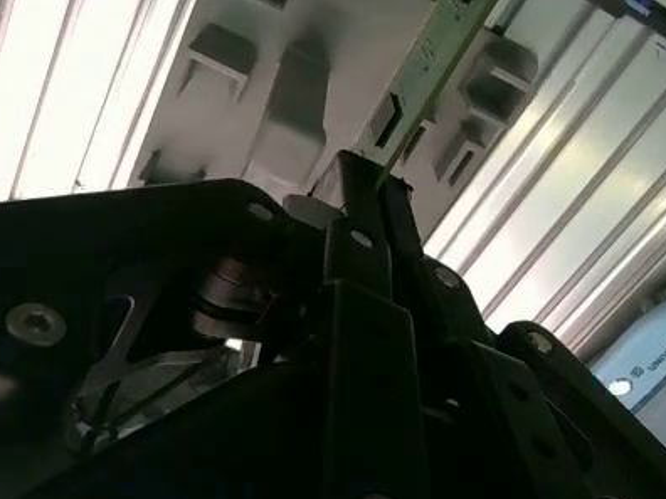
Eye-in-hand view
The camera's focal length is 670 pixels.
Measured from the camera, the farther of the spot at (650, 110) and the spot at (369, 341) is the spot at (650, 110).
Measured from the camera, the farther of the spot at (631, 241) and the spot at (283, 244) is the spot at (631, 241).
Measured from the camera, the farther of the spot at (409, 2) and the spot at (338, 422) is the spot at (409, 2).
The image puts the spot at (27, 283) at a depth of 0.078 m.
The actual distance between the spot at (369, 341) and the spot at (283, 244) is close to 0.031 m.
